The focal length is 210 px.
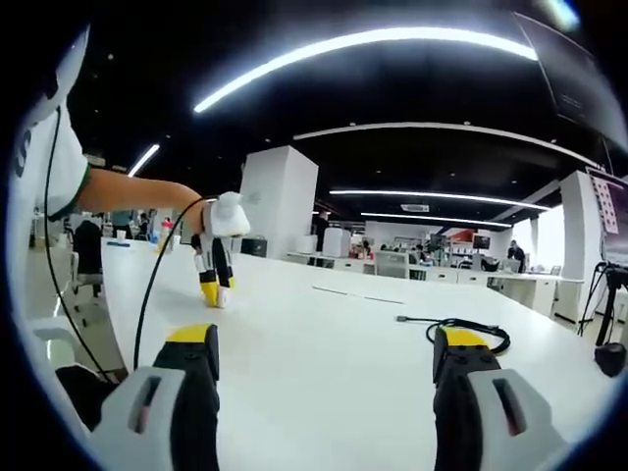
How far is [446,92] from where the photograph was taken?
168.7 cm

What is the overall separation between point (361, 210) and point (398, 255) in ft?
13.076

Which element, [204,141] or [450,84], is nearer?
[450,84]

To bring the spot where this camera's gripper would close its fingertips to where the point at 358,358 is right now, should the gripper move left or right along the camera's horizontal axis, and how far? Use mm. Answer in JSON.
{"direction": "right", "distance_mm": 31}

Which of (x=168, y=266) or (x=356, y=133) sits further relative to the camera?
(x=356, y=133)

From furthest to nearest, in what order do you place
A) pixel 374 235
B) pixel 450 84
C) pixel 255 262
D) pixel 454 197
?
pixel 374 235
pixel 454 197
pixel 450 84
pixel 255 262

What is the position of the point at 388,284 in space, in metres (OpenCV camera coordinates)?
(0.283, 0.203, 0.891)

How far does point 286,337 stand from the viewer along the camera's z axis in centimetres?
27.5

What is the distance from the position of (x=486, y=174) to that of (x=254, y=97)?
4.432m

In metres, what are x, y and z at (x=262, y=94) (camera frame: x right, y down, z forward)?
(-0.853, -1.960, 2.209)

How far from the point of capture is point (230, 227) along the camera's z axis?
0.329 metres

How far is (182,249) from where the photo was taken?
118.2 centimetres

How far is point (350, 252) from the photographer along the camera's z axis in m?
3.189

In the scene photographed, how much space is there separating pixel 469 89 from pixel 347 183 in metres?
3.881

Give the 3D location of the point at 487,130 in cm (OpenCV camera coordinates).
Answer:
(223.9, -150.1, 190.6)

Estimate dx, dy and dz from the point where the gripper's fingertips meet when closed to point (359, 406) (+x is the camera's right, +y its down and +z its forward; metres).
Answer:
(0.019, 0.093, 0.009)

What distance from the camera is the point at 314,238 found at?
327.5 centimetres

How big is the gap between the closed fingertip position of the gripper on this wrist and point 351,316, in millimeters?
302

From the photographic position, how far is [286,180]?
339.1 centimetres

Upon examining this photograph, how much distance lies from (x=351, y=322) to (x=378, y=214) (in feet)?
19.732

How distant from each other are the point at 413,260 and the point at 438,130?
6.698 feet

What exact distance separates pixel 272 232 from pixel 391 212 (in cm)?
379.7

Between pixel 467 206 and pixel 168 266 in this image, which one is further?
pixel 467 206

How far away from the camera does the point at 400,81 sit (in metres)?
1.764

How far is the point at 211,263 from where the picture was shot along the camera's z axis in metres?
0.330

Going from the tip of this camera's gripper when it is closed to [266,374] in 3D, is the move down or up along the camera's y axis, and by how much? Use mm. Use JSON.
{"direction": "down", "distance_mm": 84}

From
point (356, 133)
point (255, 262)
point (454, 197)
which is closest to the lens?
point (255, 262)
